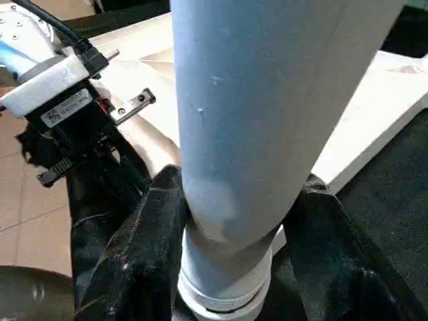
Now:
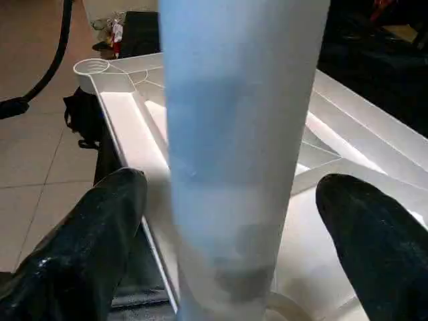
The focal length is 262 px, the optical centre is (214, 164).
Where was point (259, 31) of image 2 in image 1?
out of view
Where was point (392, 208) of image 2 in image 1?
on the gripper
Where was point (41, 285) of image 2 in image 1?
on the gripper
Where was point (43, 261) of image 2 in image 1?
on the gripper
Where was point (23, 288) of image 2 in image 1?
on the gripper
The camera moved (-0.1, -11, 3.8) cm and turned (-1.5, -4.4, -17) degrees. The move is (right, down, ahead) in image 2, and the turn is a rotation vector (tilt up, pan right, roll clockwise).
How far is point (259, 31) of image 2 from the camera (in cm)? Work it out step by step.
In image 1: out of view, so can't triangulate
Depth by eye: about 4.3 cm
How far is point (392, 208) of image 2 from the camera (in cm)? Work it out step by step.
In image 1: it moves with the camera, so can't triangulate
Depth by eye: about 5.6 cm
